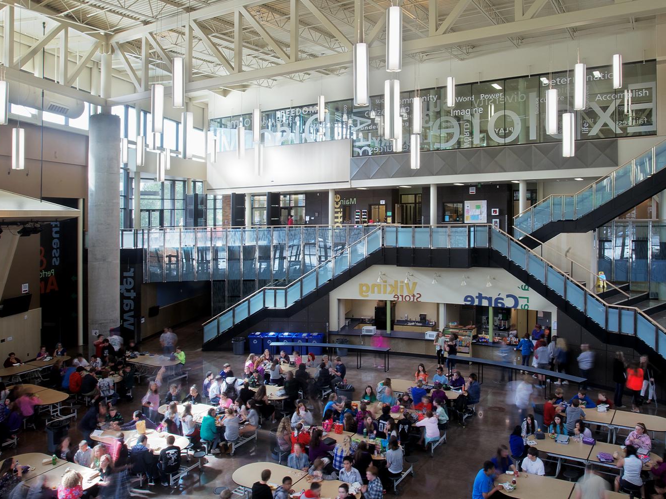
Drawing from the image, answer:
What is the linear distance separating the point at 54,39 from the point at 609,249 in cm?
2074

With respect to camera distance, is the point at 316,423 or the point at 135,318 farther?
the point at 135,318

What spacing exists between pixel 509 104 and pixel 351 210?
9.61m

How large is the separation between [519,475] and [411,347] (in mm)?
10962

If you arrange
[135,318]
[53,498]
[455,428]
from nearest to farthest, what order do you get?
1. [53,498]
2. [455,428]
3. [135,318]

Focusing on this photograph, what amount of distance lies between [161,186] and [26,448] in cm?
1845

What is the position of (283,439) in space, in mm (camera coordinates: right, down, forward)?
(-859, 3312, 9834)

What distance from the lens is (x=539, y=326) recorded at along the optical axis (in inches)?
644

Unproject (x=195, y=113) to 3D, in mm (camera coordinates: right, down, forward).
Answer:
(-7281, -7291, 30455)

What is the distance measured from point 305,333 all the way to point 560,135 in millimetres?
12095

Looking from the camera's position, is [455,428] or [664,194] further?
[664,194]

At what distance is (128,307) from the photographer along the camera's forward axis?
70.4ft

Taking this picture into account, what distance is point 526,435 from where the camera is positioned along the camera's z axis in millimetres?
9357

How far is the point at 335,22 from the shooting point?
21191 millimetres

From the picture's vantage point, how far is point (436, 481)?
30.1 feet

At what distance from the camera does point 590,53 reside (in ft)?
67.1

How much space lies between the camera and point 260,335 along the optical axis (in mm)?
19584

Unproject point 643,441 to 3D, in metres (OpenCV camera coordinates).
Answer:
(4.92, 3.05, 8.52)

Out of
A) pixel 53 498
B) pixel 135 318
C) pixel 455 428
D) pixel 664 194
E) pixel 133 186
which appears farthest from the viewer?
pixel 133 186

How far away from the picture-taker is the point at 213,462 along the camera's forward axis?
33.7 ft

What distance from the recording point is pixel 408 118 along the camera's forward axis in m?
24.4

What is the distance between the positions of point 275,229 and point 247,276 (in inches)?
84.4

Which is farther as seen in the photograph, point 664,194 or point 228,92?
point 228,92
